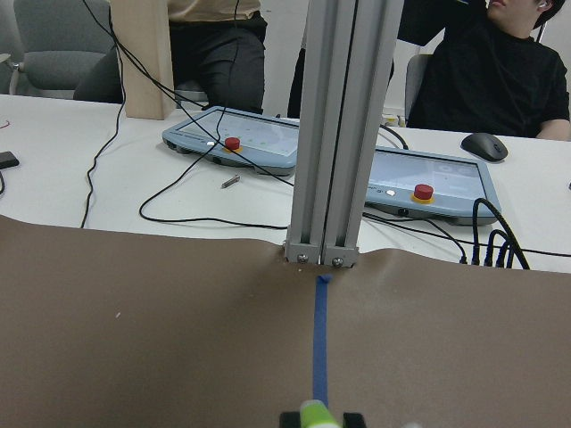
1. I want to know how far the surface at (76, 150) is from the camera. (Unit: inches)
32.5
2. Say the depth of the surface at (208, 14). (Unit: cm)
127.0
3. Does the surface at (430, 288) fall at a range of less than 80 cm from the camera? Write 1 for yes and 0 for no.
1
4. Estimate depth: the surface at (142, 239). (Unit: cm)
41.4
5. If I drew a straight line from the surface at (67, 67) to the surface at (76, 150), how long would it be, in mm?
1453
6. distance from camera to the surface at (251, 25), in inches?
53.1
